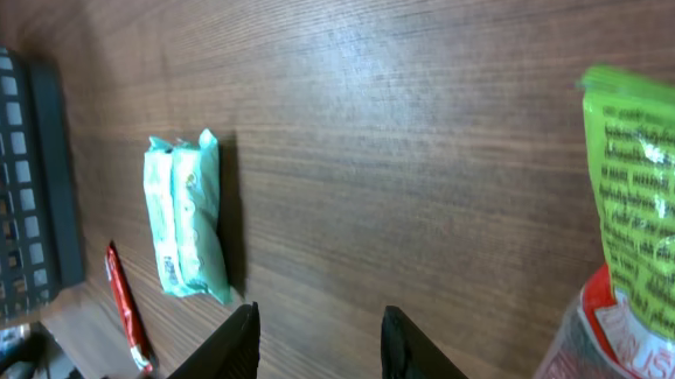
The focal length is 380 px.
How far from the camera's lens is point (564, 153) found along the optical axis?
0.437ft

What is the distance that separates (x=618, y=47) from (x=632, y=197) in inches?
2.16

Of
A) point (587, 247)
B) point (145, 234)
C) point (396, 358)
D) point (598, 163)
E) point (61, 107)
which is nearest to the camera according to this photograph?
point (396, 358)

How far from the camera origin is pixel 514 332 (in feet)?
0.503

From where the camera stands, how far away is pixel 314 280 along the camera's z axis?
0.221 metres

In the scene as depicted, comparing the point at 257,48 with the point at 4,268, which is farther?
the point at 4,268

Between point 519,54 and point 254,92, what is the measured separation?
15.0 centimetres

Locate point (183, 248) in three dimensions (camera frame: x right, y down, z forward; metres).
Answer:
(-0.106, 0.041, 0.255)

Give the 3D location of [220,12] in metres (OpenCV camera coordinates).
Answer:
(-0.077, -0.116, 0.241)

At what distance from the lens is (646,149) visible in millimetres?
91

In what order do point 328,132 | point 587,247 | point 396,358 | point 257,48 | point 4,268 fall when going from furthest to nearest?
point 4,268 → point 257,48 → point 328,132 → point 587,247 → point 396,358

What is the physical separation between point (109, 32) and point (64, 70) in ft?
0.523

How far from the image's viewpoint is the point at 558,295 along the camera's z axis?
0.464 ft

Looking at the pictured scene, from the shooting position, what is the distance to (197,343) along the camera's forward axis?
1.076 feet

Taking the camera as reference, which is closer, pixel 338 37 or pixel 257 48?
pixel 338 37

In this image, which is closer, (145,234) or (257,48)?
(257,48)

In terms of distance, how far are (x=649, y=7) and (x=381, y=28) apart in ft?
0.306

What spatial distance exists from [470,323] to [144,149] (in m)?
0.309

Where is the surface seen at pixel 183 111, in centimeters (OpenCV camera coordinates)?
(-11.9, -6.1, 28.7)

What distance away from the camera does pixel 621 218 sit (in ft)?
0.323

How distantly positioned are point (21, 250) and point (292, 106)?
463mm

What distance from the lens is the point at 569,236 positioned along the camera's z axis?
0.447ft

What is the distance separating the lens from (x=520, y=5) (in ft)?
0.442
